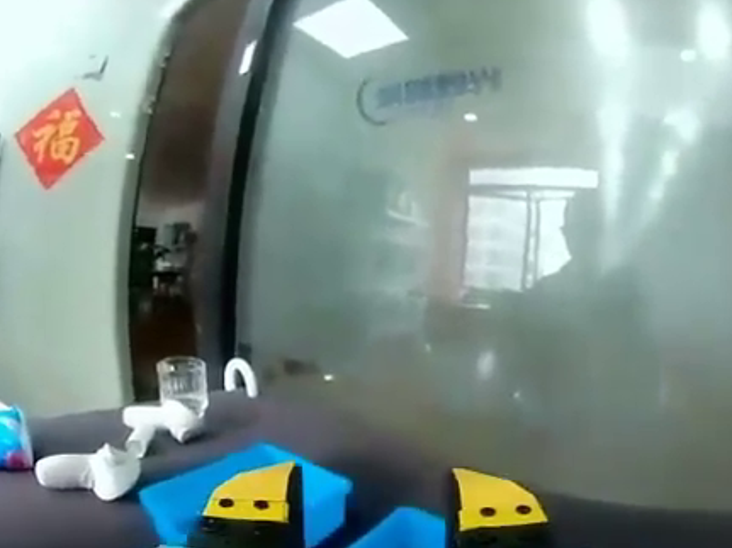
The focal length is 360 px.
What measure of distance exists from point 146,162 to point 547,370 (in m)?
1.58

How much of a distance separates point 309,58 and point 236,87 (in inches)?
7.45

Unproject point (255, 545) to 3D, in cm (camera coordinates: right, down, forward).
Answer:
(-2.5, 5.9, 5.9)

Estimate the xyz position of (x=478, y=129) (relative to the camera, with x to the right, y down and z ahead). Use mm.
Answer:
(145, -193, 433)

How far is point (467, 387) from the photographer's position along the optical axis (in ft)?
1.44

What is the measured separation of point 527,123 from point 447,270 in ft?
0.73

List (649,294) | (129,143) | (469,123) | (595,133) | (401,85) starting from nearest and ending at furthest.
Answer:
(649,294), (595,133), (469,123), (401,85), (129,143)

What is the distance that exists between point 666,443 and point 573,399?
0.14 meters

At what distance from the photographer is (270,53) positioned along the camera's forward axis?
2.284 feet

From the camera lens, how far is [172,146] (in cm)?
112.6

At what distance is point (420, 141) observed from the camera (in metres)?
0.48

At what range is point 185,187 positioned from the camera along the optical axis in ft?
3.46

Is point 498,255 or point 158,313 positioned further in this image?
point 158,313

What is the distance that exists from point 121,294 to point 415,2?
1.49 metres

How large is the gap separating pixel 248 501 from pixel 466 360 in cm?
40.2

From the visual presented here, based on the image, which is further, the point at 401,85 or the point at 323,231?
the point at 323,231

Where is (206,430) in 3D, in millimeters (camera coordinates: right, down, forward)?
(-237, 223, 454)

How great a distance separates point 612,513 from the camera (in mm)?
270

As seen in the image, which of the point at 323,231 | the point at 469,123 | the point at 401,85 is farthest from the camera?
the point at 323,231

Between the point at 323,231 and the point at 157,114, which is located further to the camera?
the point at 157,114

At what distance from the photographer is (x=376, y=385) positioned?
1.718 feet

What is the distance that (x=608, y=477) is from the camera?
315 mm

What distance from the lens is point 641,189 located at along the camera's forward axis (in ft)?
1.02
